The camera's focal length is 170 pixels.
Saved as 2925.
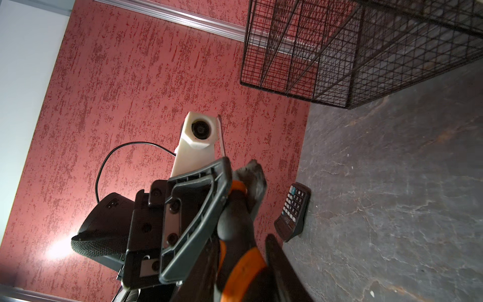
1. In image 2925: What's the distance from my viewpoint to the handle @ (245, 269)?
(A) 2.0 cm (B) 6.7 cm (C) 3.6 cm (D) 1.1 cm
B
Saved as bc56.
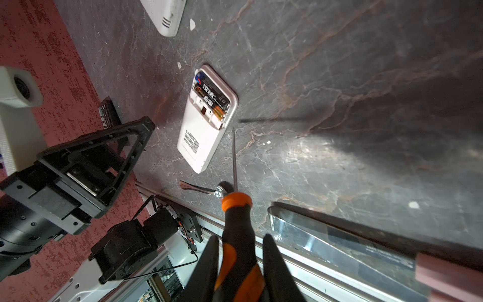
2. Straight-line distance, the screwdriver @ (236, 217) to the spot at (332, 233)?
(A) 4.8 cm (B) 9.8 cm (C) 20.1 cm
B
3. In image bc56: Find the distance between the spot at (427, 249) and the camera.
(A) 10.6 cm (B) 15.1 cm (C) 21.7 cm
A
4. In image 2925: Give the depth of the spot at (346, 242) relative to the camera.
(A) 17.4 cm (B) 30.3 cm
B
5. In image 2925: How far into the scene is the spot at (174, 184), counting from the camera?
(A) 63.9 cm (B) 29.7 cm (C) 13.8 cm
C
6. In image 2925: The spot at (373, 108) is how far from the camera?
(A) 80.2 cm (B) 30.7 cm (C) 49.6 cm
B
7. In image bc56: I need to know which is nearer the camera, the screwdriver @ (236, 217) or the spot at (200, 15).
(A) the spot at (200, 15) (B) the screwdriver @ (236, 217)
B
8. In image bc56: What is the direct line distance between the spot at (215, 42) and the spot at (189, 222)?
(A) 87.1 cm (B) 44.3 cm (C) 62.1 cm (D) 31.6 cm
D
